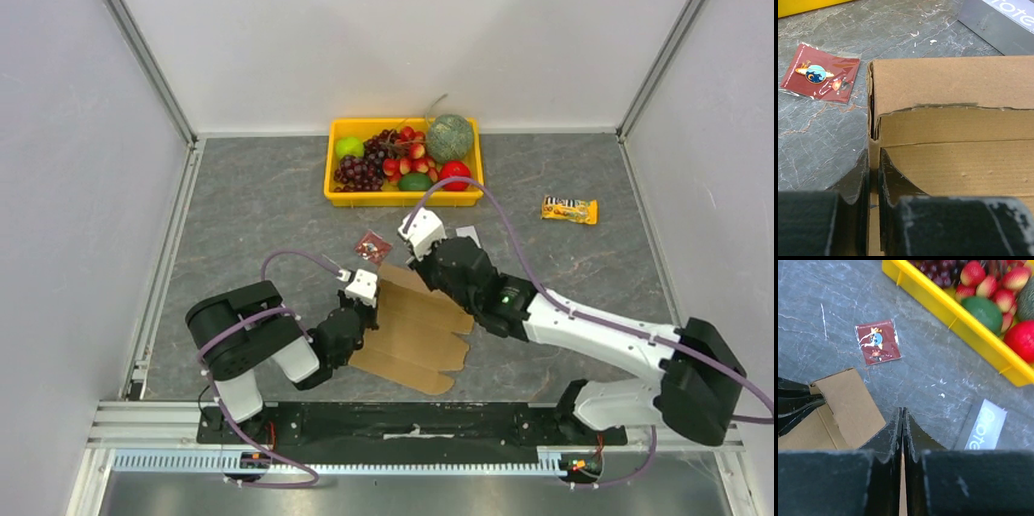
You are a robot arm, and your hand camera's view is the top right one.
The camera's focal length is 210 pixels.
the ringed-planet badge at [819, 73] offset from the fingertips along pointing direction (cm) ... 10.5
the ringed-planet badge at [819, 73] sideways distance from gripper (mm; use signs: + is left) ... +59
